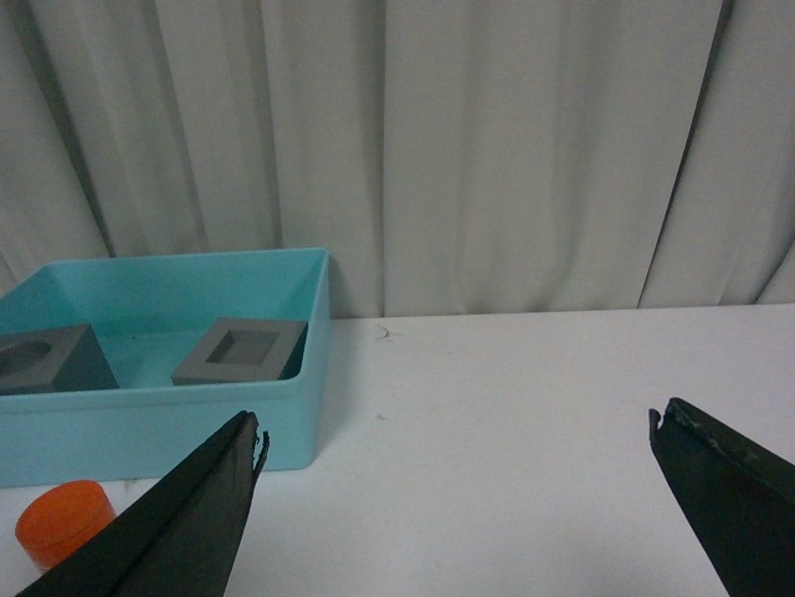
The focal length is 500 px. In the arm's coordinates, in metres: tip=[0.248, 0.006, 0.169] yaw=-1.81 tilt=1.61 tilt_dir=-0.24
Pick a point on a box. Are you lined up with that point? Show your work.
Box: at (45, 447)
Going straight down, the gripper lands: below the image
Offset right in the image ≈ -0.292 m
Offset up in the image ≈ 0.210 m
Image right, in the arm's axes = (cos(yaw), sin(yaw)) = (cos(-1.81), sin(-1.81)) = (-0.237, -0.972)
Image up, in the arm's axes = (-sin(yaw), cos(yaw)) = (0.972, -0.237)
Move = offset right * image right + offset up * image up = -0.292 * (-0.237, -0.972) + 0.210 * (0.972, -0.237) = (0.273, 0.234) m
Target = tip + move = (0.248, 0.006) + (0.273, 0.234) = (0.521, 0.240) m
Distance to move = sqrt(0.273^2 + 0.234^2) = 0.360 m
Lined up (within 0.02 m)? 0.360 >= 0.02, so no
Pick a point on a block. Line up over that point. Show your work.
Block: at (59, 360)
Going straight down, the gripper lands: below the image
Offset right in the image ≈ -0.304 m
Offset up in the image ≈ 0.271 m
Image right, in the arm's axes = (cos(yaw), sin(yaw)) = (cos(-1.81), sin(-1.81)) = (-0.237, -0.972)
Image up, in the arm's axes = (-sin(yaw), cos(yaw)) = (0.972, -0.237)
Move = offset right * image right + offset up * image up = -0.304 * (-0.237, -0.972) + 0.271 * (0.972, -0.237) = (0.335, 0.231) m
Target = tip + move = (0.248, 0.006) + (0.335, 0.231) = (0.583, 0.237) m
Distance to move = sqrt(0.335^2 + 0.231^2) = 0.407 m
Already lined up (within 0.02 m)? 0.407 >= 0.02, so no
